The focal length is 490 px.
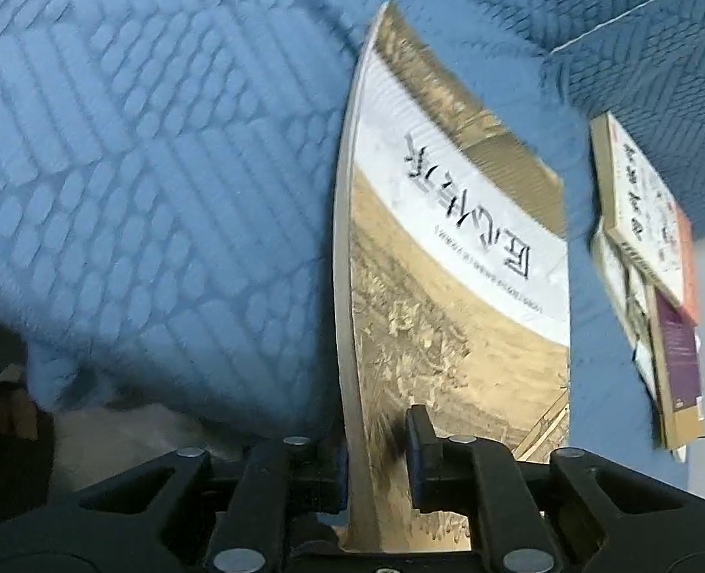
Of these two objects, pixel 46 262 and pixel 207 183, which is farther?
pixel 207 183

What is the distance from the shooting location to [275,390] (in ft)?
0.590

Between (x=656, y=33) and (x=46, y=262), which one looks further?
(x=656, y=33)

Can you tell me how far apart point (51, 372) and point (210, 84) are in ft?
0.421

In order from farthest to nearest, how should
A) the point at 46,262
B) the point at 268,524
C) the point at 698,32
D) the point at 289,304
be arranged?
the point at 698,32
the point at 289,304
the point at 46,262
the point at 268,524

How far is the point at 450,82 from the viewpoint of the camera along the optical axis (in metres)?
0.281

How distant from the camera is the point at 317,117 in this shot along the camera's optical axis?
22.0 cm

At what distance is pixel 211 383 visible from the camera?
165 millimetres

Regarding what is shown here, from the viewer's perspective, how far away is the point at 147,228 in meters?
0.163

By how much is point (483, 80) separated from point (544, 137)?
77 millimetres

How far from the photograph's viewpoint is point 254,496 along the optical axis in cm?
7.8

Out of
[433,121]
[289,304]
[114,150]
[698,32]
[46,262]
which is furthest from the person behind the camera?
[698,32]

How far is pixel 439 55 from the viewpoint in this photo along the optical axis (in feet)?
0.984

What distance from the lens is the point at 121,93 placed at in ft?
0.538

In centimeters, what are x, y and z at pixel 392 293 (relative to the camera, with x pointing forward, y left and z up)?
(19.0, -1.5, -0.2)

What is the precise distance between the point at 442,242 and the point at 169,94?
139mm

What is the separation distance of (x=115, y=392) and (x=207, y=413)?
33mm

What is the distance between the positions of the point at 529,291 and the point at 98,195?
0.747 feet

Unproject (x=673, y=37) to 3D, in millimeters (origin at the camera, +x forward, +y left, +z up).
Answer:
(325, -277, 224)

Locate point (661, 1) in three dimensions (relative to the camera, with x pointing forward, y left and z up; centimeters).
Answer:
(31.3, -26.1, 25.2)

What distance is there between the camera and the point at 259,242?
0.622 feet

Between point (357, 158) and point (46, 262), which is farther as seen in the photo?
point (357, 158)
